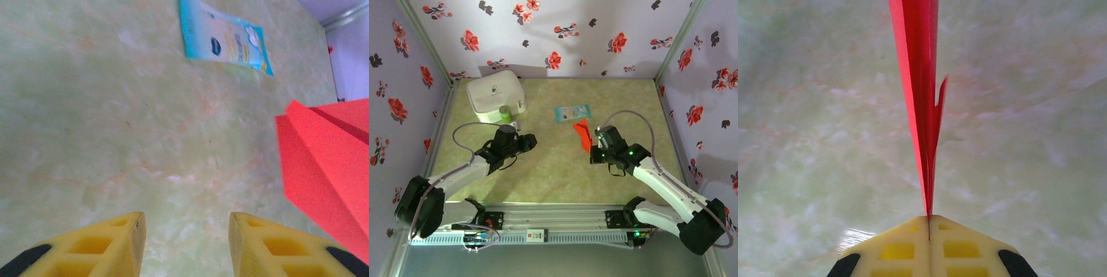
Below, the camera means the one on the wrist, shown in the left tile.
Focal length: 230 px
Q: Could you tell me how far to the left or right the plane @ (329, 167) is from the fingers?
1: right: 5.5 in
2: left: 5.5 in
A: 1
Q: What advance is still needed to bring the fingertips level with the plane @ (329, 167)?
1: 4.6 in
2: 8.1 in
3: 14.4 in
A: 1
